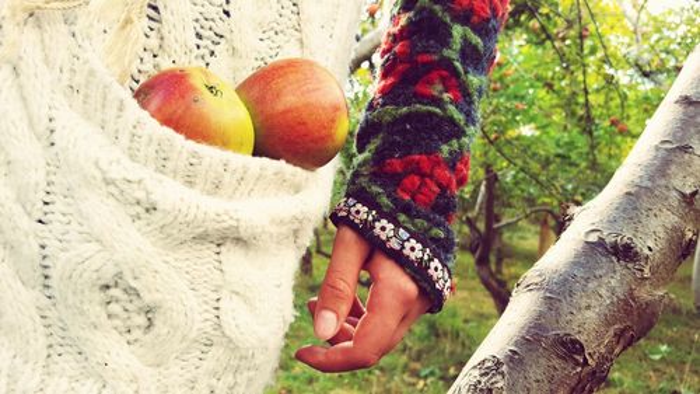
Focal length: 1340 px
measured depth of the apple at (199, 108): 82.6 cm
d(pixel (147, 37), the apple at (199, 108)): 6.3 cm
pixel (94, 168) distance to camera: 77.1 cm
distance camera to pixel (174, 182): 79.2 cm
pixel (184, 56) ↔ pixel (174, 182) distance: 10.8 cm
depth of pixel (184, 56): 86.1 cm
